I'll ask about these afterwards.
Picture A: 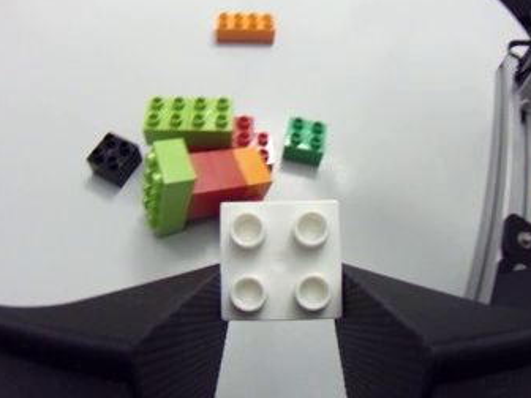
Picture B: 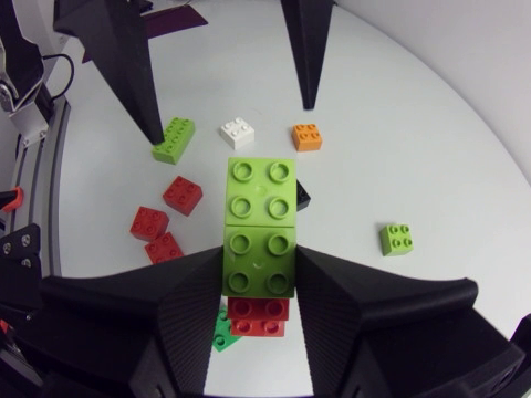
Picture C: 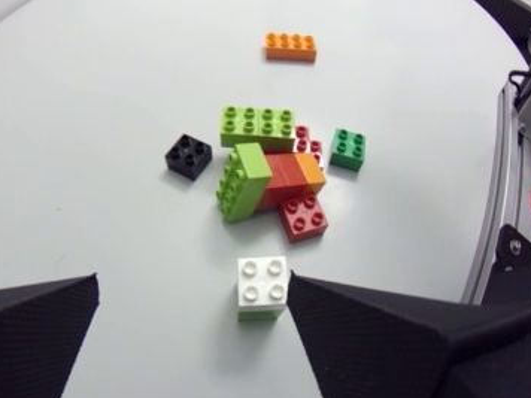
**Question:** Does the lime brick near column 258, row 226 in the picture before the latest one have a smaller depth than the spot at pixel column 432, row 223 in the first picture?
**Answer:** yes

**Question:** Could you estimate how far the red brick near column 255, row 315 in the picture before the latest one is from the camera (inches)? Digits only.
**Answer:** 4.6

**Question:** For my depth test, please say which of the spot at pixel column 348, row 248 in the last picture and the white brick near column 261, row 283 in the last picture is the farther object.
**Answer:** spot at pixel column 348, row 248 in the last picture

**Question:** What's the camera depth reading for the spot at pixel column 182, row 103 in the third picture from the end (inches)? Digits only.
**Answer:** 9.5

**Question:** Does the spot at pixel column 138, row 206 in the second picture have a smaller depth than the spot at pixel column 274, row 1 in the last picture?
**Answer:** yes

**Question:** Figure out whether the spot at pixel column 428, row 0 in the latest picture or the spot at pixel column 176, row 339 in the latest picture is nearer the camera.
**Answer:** spot at pixel column 176, row 339 in the latest picture

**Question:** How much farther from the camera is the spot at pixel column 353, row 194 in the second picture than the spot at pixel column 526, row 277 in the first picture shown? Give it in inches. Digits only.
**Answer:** 4.7

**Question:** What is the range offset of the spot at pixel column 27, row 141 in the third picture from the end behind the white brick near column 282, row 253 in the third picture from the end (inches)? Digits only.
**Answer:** 7.2

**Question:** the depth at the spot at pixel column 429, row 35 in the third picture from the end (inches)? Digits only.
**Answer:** 16.4

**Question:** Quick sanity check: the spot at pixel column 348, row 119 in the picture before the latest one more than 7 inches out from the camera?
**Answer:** yes

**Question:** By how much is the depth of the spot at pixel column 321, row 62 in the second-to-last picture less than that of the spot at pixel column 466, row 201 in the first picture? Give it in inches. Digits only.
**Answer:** 7.6

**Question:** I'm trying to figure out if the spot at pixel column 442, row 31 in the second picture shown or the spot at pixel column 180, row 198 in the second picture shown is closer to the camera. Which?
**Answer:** spot at pixel column 180, row 198 in the second picture shown

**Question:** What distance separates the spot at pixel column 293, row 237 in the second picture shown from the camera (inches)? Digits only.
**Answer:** 4.4

